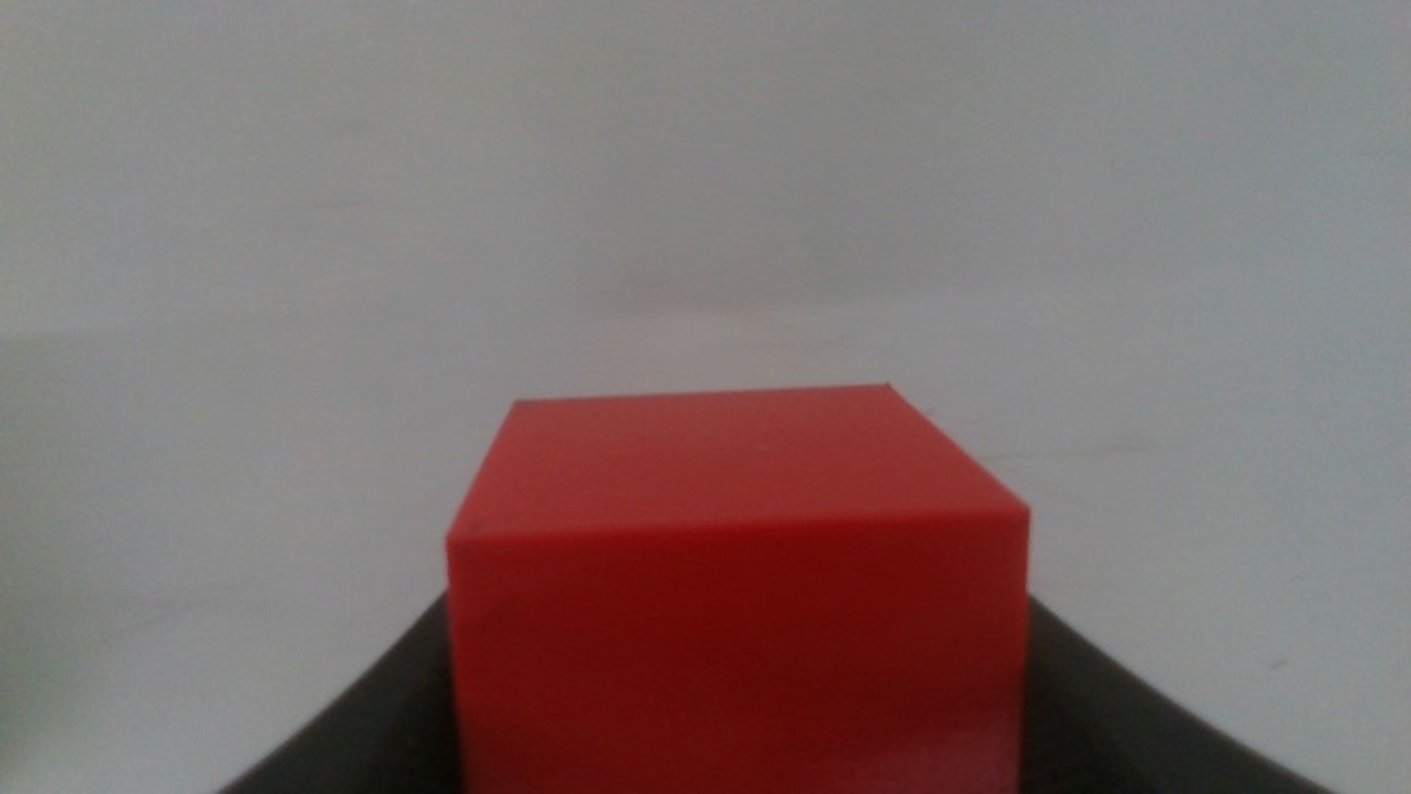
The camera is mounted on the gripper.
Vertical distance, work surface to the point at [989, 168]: 0 inches
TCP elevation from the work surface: 3 inches
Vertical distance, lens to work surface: 7 inches
